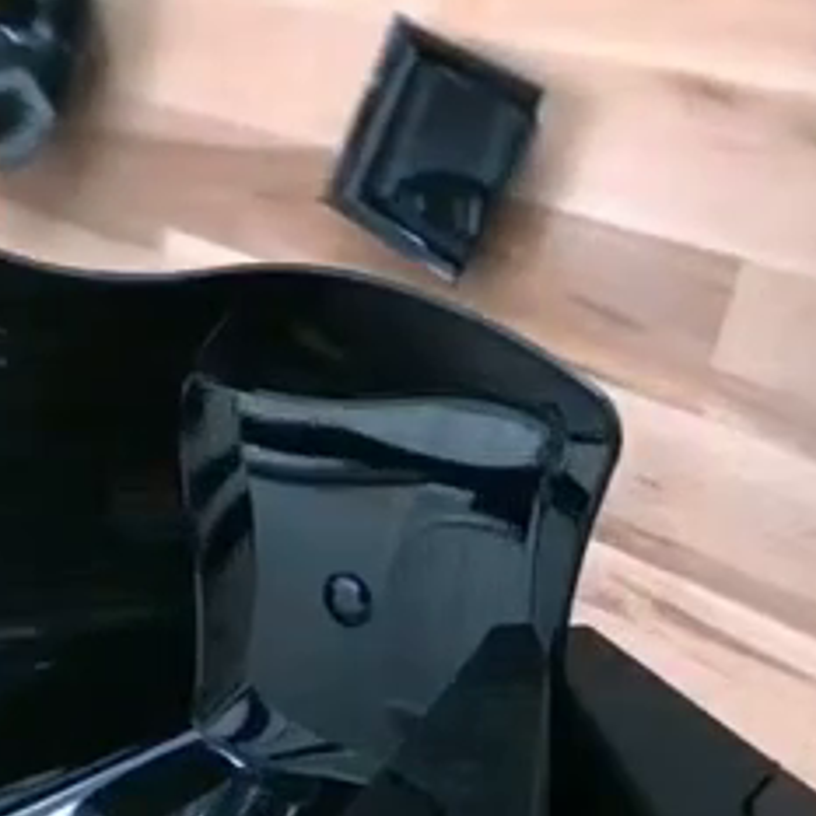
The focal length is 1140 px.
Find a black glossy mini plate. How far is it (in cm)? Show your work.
Position in the image: (446, 110)
Opposite edges: (384, 239), (475, 57)
Apparent span = √((475 − 384)² + (239 − 57)²) = 203 px
True span ≈ 6.1 cm
Depth = focal length × true span / apparent span = 1140 × 6.1 / 203 = 34.3 cm
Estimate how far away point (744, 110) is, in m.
0.299
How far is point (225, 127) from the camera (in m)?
0.412
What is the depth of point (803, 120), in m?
0.290
